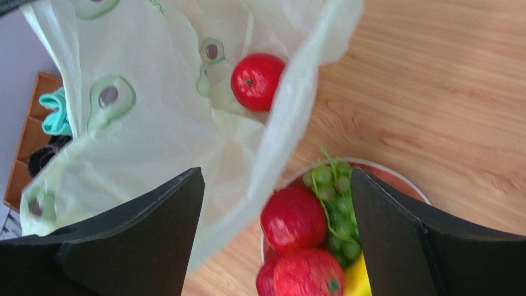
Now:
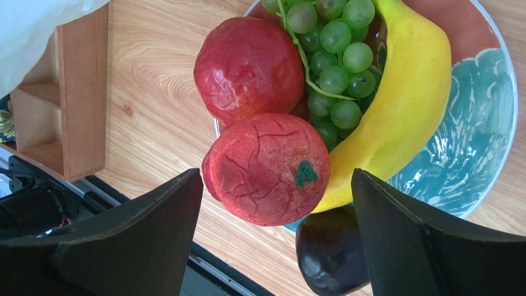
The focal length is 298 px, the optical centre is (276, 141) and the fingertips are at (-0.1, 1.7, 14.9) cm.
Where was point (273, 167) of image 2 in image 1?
[317, 283]
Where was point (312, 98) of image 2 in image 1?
[331, 238]
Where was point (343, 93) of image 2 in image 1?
[350, 237]
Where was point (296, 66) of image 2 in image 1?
[323, 219]
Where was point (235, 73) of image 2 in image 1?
[290, 224]
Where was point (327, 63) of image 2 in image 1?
[340, 218]
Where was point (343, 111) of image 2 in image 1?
[350, 248]
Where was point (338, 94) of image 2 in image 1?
[348, 238]
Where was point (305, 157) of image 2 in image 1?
[333, 277]
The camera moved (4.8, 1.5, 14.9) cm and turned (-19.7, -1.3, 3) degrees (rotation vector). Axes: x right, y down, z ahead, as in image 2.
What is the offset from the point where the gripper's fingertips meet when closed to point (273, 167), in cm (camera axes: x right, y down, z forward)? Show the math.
Same point in image 1: (317, 283)
Lens distortion: small
Without the rotation = (317, 283) rotated by (19.7, 1.3, -3) degrees = (324, 169)
Disparity in x = 324 − 273 = 51 px
Pixels from centre = 324 − 276 = 48 px
Depth = (focal length × move right − pixels from centre × move ahead) / disparity = (298 × 4.8 − 48 × 14.9) / 51 = (1430.4 − 715.2) / 51 = 715.2 / 51 = 14.0 cm
Right of the camera = (x − centre x) × depth / focal length = (273 − 276) × 14.0 / 298 = -0.1 cm
Down from the camera = (y − centre y) × depth / focal length = (167 − 141) × 14.0 / 298 = 1.2 cm
From the fingertips = (right, down, depth) − fingertips = (-0.1, 1.2, 14.0) − (-0.1, 1.7, 14.9) = (0.0, -0.5, -0.9) cm
Is that point where the fingertips would close? maybe
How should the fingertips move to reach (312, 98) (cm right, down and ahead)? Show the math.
Same point in image 1: (331, 238)
Lens distortion: small
Without the rotation = (331, 238) rotated by (19.7, 1.3, -3) degrees = (337, 130)
Disparity in y = 130 − 98 = 32 px
Pixels from centre = 130 − 141 = -11 px
Depth = (focal length × move down − pixels from centre × move ahead) / disparity = (298 × 1.5 − (-11) × 14.9) / 32 = (447 − (-163.9)) / 32 = 610.9 / 32 = 19.1 cm
Right of the camera = (x − centre x) × depth / focal length = (312 − 276) × 19.1 / 298 = 2.3 cm
Down from the camera = (y − centre y) × depth / focal length = (98 − 141) × 19.1 / 298 = -2.8 cm
From the fingertips = (right, down, depth) − fingertips = (2.3, -2.8, 19.1) − (-0.1, 1.7, 14.9) = (2.4, -4.5, 4.2) cm
Is that point where the fingertips would close? no
